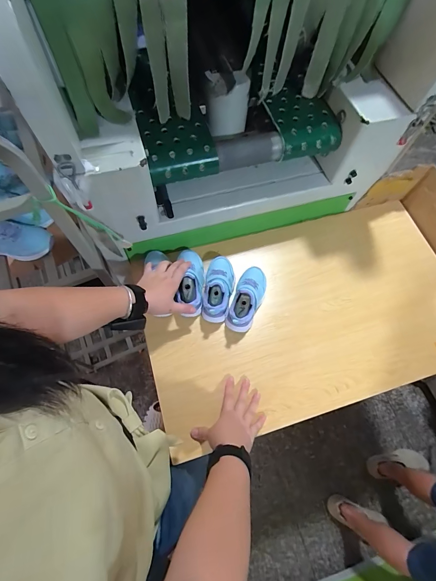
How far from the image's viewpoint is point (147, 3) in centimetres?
43.0

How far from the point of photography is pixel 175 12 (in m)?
0.42

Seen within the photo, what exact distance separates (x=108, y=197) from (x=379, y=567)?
1.48 meters

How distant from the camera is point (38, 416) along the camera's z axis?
247 millimetres

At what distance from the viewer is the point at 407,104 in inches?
22.34

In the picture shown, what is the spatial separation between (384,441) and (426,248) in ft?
3.17

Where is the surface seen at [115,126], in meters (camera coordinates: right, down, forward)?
(-0.185, -0.296, 0.518)

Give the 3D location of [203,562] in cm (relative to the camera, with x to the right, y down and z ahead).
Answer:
(-1.6, 29.4, 31.1)

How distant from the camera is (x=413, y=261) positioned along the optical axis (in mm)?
782

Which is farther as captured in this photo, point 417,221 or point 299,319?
point 417,221

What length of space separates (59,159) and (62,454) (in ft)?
1.31

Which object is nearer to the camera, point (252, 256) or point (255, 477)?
point (252, 256)

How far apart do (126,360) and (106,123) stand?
1.06 metres

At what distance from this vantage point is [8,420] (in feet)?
0.74

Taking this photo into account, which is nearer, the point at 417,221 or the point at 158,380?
the point at 158,380

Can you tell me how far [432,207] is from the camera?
2.545 feet

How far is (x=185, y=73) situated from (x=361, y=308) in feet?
2.09

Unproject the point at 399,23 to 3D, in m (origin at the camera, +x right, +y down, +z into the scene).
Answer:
(0.347, -0.509, 0.549)

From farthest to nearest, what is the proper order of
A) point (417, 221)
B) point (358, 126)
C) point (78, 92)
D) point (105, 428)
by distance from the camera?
point (417, 221) > point (358, 126) > point (78, 92) > point (105, 428)

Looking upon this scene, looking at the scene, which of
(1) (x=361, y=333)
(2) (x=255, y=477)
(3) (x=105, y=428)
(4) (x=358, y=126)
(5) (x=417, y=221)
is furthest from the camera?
(2) (x=255, y=477)

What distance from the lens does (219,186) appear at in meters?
0.68

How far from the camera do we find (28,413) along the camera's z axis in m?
0.24

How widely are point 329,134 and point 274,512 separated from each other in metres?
1.38
